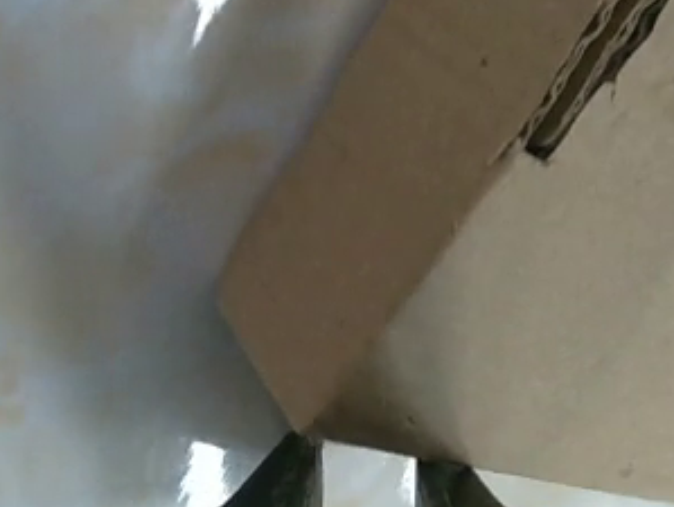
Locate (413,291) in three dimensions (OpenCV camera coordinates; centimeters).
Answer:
(0.9, 0.5, 10.6)

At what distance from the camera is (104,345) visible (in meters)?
0.120

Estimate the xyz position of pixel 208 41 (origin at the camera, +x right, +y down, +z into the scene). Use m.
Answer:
(-0.015, -0.024, 0.105)

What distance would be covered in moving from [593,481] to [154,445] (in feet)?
0.247

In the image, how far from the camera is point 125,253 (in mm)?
114

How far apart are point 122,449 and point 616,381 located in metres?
0.077

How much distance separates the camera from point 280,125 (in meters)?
0.115

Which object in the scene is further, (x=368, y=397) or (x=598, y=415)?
(x=598, y=415)

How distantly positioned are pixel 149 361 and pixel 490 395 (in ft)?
0.159

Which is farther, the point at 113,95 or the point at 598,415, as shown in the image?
the point at 598,415

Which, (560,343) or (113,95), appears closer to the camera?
(113,95)

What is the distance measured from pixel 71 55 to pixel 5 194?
0.059 feet

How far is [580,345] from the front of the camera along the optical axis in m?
0.126

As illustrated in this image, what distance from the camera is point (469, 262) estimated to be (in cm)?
10.7

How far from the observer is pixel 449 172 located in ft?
0.343

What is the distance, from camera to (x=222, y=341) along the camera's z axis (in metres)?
0.129

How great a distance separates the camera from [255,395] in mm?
139

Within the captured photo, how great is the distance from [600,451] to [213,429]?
65 millimetres

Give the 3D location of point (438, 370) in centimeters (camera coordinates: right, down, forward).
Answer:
(1.3, 1.6, 11.6)

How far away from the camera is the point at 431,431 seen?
4.84 inches

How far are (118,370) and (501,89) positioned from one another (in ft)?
0.210
